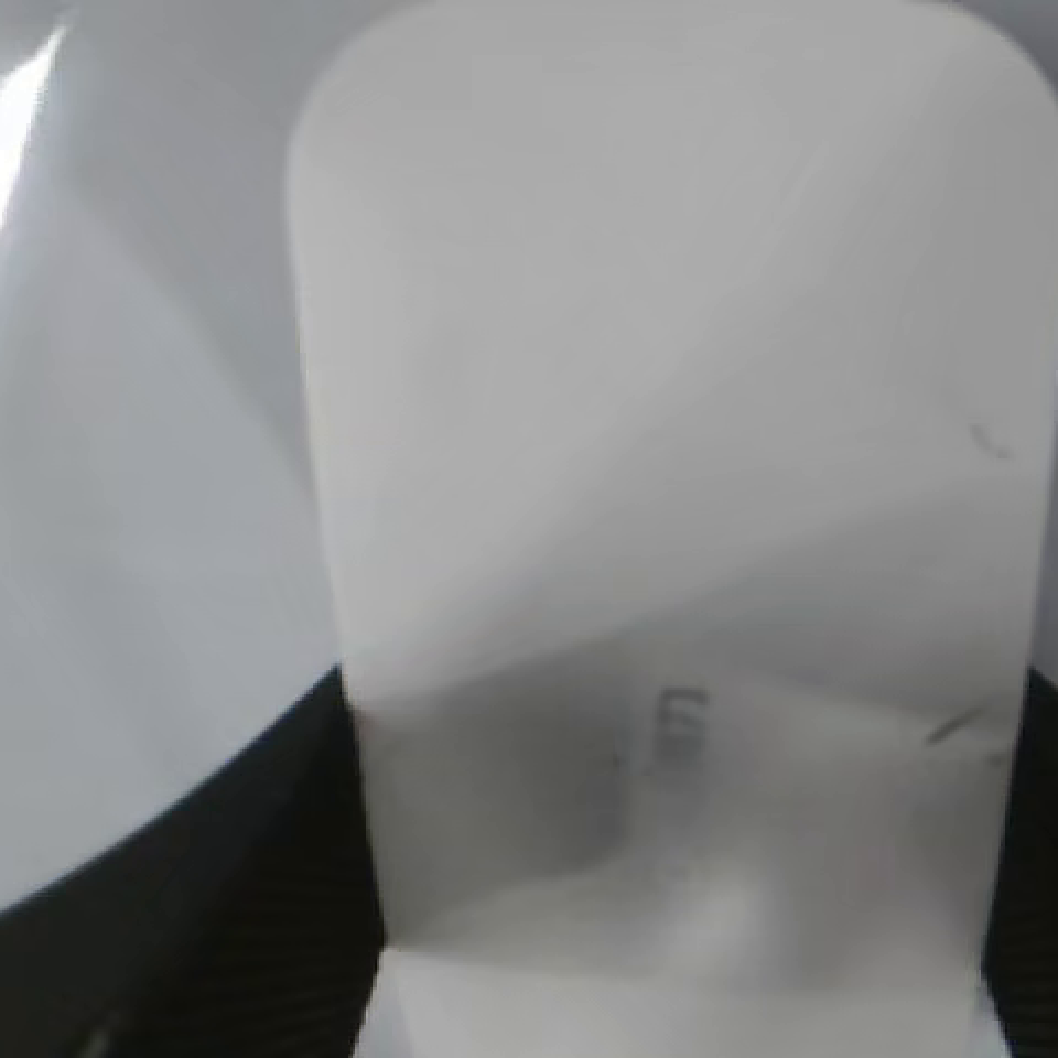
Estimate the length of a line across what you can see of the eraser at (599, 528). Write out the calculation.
True size ~ 6.0 cm
Opposite edges: (322, 528), (1043, 528)
Size in pixels = 1043 - 322 = 721 px
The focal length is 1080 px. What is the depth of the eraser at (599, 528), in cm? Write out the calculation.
Depth = focal length * true size / size in pixels = 1080 * 6.0 / 721 = 9.0 cm
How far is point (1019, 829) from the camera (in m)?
0.10
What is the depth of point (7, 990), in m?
0.06
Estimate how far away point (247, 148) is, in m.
0.11
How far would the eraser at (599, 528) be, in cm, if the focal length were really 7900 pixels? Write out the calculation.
Depth = focal length * true size / size in pixels = 7900 * 6.0 / 721 = 65.7 cm
